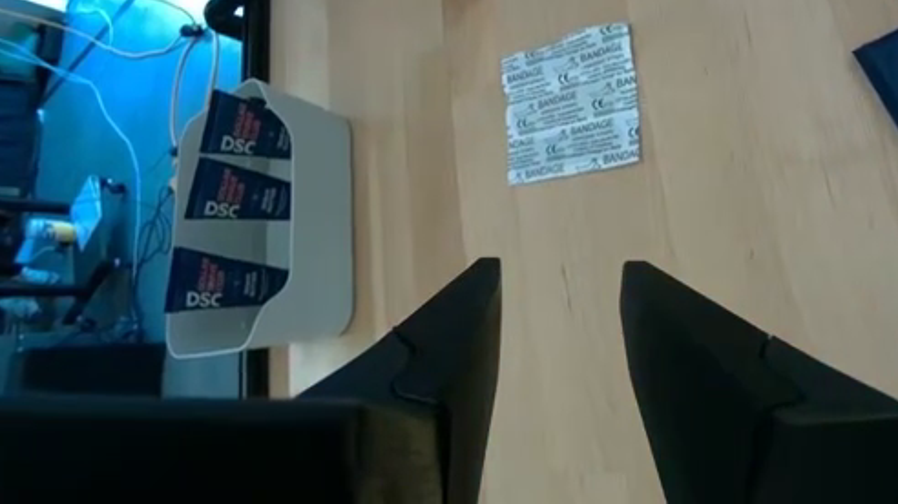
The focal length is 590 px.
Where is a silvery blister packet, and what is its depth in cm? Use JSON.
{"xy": [572, 105], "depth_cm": 34.6}
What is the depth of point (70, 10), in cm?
420.5
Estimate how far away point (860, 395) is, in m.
0.061
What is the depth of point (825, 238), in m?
0.250
